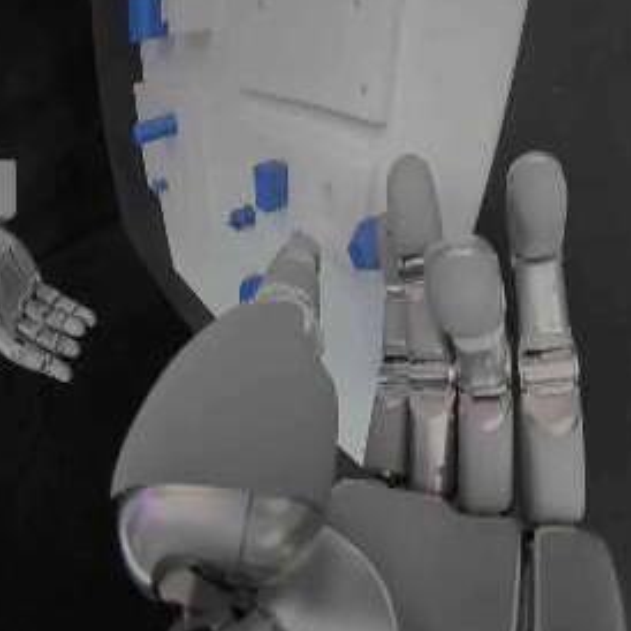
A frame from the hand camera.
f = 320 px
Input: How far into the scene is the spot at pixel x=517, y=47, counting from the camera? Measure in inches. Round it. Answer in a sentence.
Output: The spot at pixel x=517, y=47 is at a depth of 3 inches.
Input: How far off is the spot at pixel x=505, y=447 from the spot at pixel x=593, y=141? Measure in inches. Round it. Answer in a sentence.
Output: The distance of the spot at pixel x=593, y=141 from the spot at pixel x=505, y=447 is about 4 inches.
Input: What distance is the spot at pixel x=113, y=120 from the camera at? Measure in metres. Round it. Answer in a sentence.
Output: The camera is separated from the spot at pixel x=113, y=120 by 0.49 metres.
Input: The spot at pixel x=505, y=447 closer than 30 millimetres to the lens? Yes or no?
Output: no
